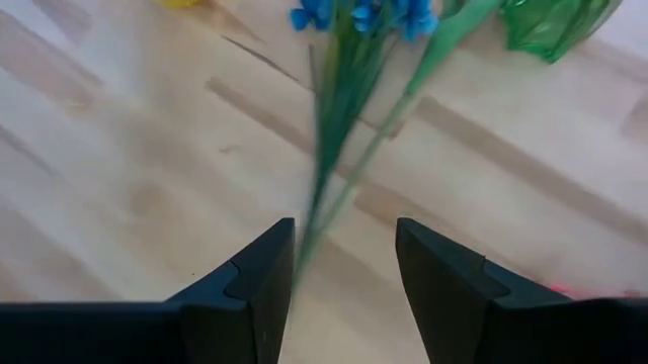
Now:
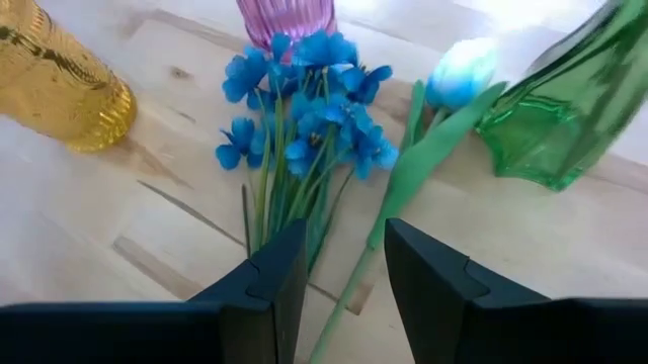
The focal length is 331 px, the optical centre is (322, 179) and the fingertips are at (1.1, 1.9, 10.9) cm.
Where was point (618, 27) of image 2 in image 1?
out of view
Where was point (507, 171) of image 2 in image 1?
[517, 46]
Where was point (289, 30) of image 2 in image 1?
out of view
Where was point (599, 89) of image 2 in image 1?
out of view
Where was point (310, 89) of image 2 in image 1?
out of view
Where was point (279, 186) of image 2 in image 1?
[345, 42]
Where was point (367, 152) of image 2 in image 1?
[416, 18]
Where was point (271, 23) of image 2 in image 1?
out of view
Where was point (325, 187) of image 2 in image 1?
[379, 45]
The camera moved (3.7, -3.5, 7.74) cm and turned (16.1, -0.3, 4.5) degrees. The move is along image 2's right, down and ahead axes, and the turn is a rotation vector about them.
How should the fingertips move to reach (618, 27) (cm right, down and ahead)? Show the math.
Match in image 1: out of view, so can't triangulate
Depth by eye: about 12.1 cm
Right of the camera: about 11.0 cm
Down from the camera: about -5.6 cm
From the fingertips = (right, down, depth) - fingertips = (11.0, -5.6, 12.1) - (1.1, 1.9, 10.9) = (9.9, -7.5, 1.2) cm
Would the fingertips close on that exact spot? no
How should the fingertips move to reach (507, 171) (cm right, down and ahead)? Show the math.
Match in image 1: (517, 46)
Lens distortion: small, but the point shifts too little to triangulate reliably
Depth by eye: about 18.1 cm
Right of the camera: about 10.3 cm
Down from the camera: about -0.5 cm
From the fingertips = (right, down, depth) - fingertips = (10.3, -0.5, 18.1) - (1.1, 1.9, 10.9) = (9.2, -2.4, 7.2) cm
Would the fingertips close on that exact spot? no
